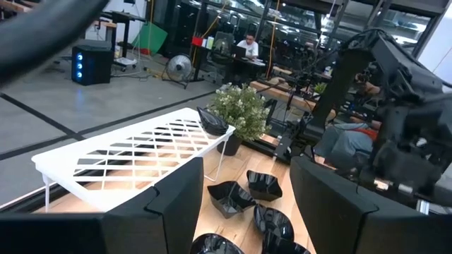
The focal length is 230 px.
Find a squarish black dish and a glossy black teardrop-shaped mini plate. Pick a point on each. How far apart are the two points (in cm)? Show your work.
Squarish black dish: pixel (265, 190), depth: about 54.5 cm
Glossy black teardrop-shaped mini plate: pixel (272, 221), depth: about 46.9 cm
Difference across the image: about 4.4 cm
Depth difference = 54.5 - 46.9 = 7.6 cm
Straight-line distance = sqrt(difference across the image^2 + depth difference^2) = sqrt(4.4^2 + 7.6^2) = 8.8 cm
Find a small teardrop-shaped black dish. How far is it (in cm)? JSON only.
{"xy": [275, 243], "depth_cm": 40.8}
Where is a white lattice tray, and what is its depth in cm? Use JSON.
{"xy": [134, 154], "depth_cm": 35.3}
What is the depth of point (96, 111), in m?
2.546
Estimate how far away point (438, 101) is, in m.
0.315
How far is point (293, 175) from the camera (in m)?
0.102
